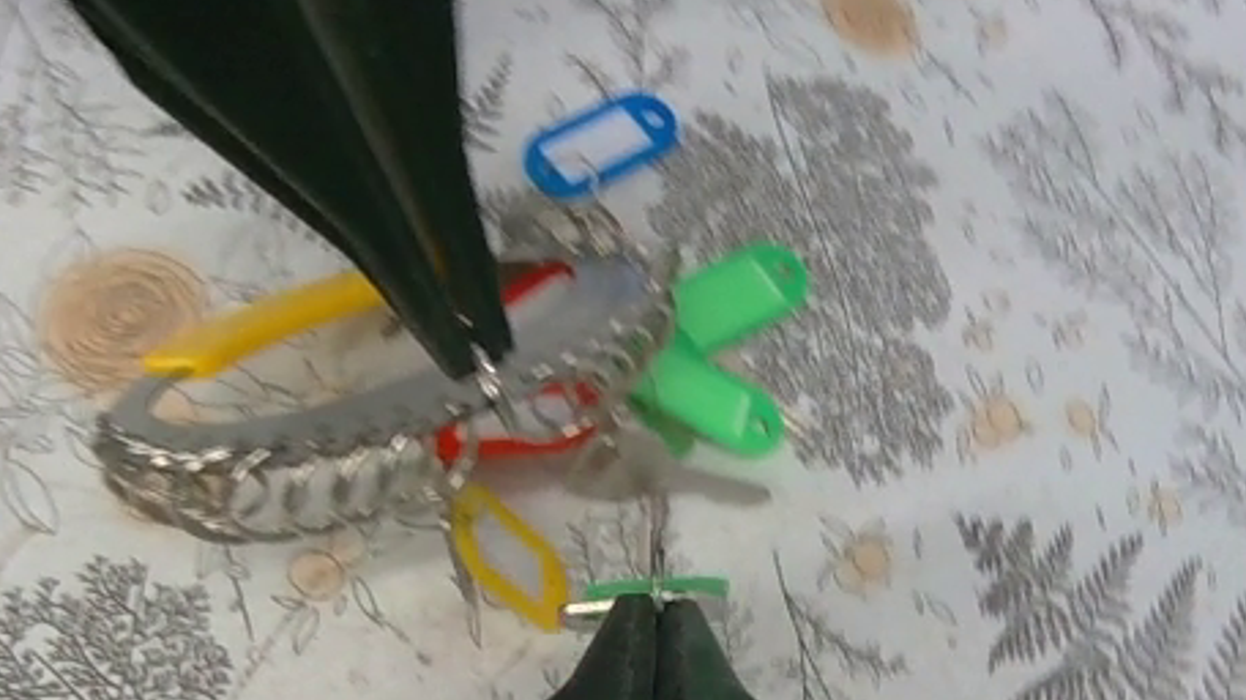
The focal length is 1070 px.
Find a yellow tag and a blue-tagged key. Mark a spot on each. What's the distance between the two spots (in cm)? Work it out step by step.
Yellow tag: pixel (539, 611), depth ≈ 25.2 cm
Blue-tagged key: pixel (588, 151), depth ≈ 29.3 cm
Difference in the image plane ≈ 12.2 cm
Depth difference = 29.3 − 25.2 = 4.1 cm
Total distance = √(difference in the image plane² + depth difference²) = √(12.2² + 4.1²) = 12.9 cm
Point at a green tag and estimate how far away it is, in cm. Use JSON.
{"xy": [728, 302], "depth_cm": 28.6}
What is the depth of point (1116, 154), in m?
0.337
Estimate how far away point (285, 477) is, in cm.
18.2
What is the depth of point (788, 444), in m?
0.279
